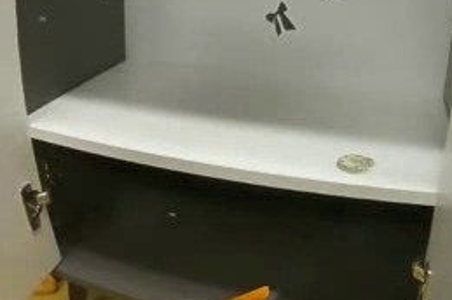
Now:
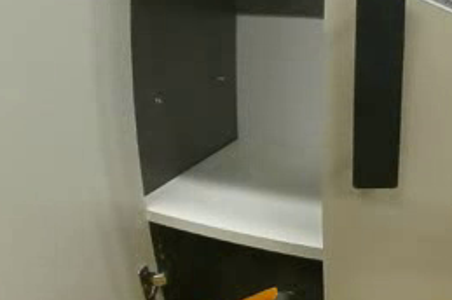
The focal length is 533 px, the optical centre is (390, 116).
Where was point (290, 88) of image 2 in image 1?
[177, 9]
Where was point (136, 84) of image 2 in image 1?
[18, 6]
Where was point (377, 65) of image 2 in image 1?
moved
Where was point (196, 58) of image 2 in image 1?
out of view
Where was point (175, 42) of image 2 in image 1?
out of view
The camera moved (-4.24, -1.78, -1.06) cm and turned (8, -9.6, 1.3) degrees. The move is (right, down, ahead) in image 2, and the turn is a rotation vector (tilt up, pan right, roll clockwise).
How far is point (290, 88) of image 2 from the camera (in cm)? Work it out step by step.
Same point in image 1: (177, 9)
Lens distortion: too large to triangulate
Depth by eye ~ 75.9 cm
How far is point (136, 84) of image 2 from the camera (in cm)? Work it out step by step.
Same point in image 1: (18, 6)
Lens distortion: too large to triangulate
Depth by eye ~ 51.3 cm
